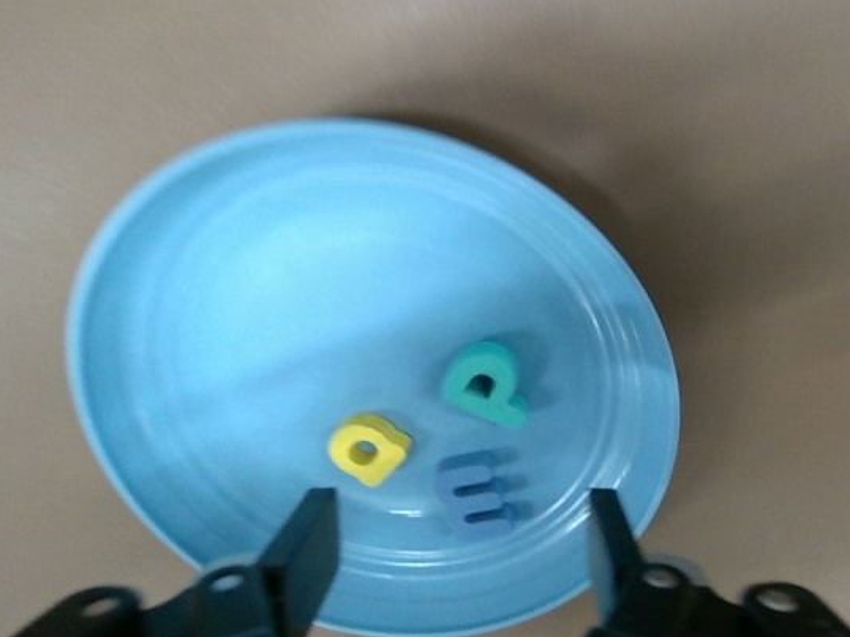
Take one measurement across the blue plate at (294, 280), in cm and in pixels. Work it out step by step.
True size ≈ 19.3 cm
Edge pixels: (93, 241), (655, 508)
Size in pixels = √((655 - 93)² + (508 - 241)²) = 622 px
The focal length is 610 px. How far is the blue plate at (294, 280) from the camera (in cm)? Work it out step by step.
Distance from the camera = focal length × true size / size in pixels = 610 × 19.3 / 622 = 18.9 cm
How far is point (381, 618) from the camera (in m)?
0.237
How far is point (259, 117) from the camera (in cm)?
18.6
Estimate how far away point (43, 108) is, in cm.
18.8
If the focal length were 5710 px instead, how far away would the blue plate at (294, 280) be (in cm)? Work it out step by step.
Distance from the camera = focal length × true size / size in pixels = 5710 × 19.3 / 622 = 177.2 cm
